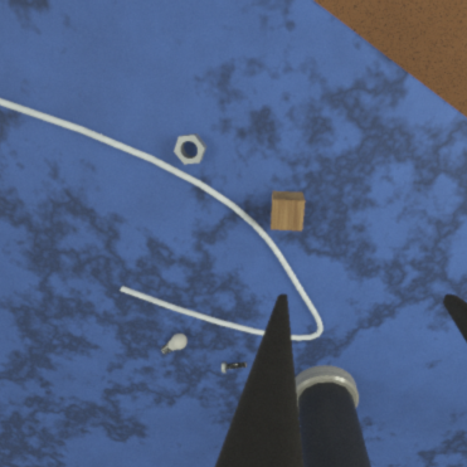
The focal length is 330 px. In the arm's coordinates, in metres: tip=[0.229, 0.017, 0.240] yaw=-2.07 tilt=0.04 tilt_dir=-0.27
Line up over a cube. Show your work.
Cube: pixel (287, 210)
Where the gripper would land: (304, 159)
Error right in the picture ≈ -0.016 m
Error up in the picture ≈ -0.043 m
Picture right, in the arm's axes = (cos(yaw), sin(yaw)) = (cos(-2.07), sin(-2.07)) = (-0.479, -0.878)
Picture up, in the arm's axes = (-sin(yaw), cos(yaw)) = (0.878, -0.479)
Move = error right × picture right + error up × picture up = -0.016 × (-0.479, -0.878) + (-0.043) × (0.878, -0.479) = (-0.030, 0.035) m
New position = tip + move = (0.229, 0.017) + (-0.030, 0.035) = (0.199, 0.052) m
Length of the move = √((-0.030)² + 0.035²) = 0.046 m
Lined up before moving (within 0.02 m)? 0.046 ≥ 0.02, so no
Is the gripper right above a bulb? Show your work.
Bulb: pixel (175, 344)
Where the gripper would land: (304, 159)
Error right in the picture ≈ -0.150 m
Error up in the picture ≈ -0.220 m
Picture right, in the arm's axes = (cos(yaw), sin(yaw)) = (cos(-2.07), sin(-2.07)) = (-0.479, -0.878)
Picture up, in the arm's axes = (-sin(yaw), cos(yaw)) = (0.878, -0.479)
Move = error right × picture right + error up × picture up = -0.150 × (-0.479, -0.878) + (-0.220) × (0.878, -0.479) = (-0.121, 0.237) m
New position = tip + move = (0.229, 0.017) + (-0.121, 0.237) = (0.108, 0.254) m
Length of the move = √((-0.121)² + 0.237²) = 0.266 m
Lined up (within 0.02 m)? 0.266 ≥ 0.02, so no
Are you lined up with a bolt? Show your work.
Bolt: pixel (232, 365)
Where the gripper would land: (304, 159)
Error right in the picture ≈ -0.084 m
Error up in the picture ≈ -0.262 m
Picture right, in the arm's axes = (cos(yaw), sin(yaw)) = (cos(-2.07), sin(-2.07)) = (-0.479, -0.878)
Picture up, in the arm's axes = (-sin(yaw), cos(yaw)) = (0.878, -0.479)
Move = error right × picture right + error up × picture up = -0.084 × (-0.479, -0.878) + (-0.262) × (0.878, -0.479) = (-0.190, 0.199) m
New position = tip + move = (0.229, 0.017) + (-0.190, 0.199) = (0.039, 0.216) m
Length of the move = √((-0.190)² + 0.199²) = 0.275 m
Lined up (within 0.02 m)? 0.275 ≥ 0.02, so no
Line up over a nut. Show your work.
Nut: pixel (181, 151)
Where the gripper would land: (304, 159)
Error right in the picture ≈ -0.118 m
Error up in the picture ≈ 0.010 m
Picture right, in the arm's axes = (cos(yaw), sin(yaw)) = (cos(-2.07), sin(-2.07)) = (-0.479, -0.878)
Picture up, in the arm's axes = (-sin(yaw), cos(yaw)) = (0.878, -0.479)
Move = error right × picture right + error up × picture up = -0.118 × (-0.479, -0.878) + 0.010 × (0.878, -0.479) = (0.065, 0.099) m
New position = tip + move = (0.229, 0.017) + (0.065, 0.099) = (0.294, 0.116) m
Length of the move = √(0.065² + 0.099²) = 0.118 m
Lined up before moving (within 0.02 m)? 0.118 ≥ 0.02, so no
